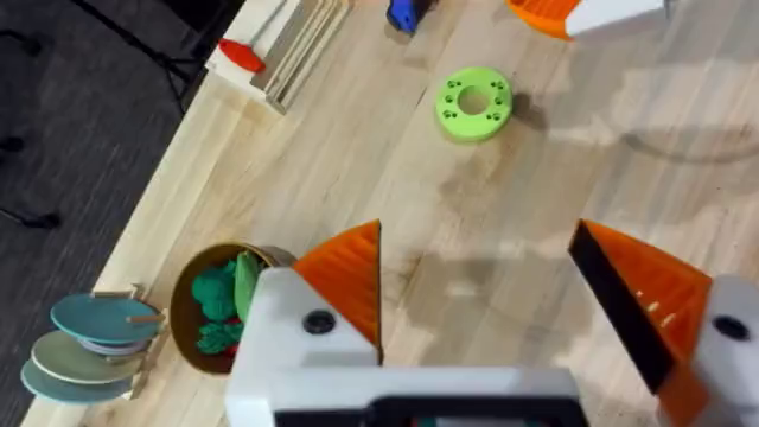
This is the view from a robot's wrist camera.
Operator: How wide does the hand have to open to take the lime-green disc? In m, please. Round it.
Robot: About 0.09 metres.
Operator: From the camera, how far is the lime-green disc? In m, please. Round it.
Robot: It's 0.50 metres away.
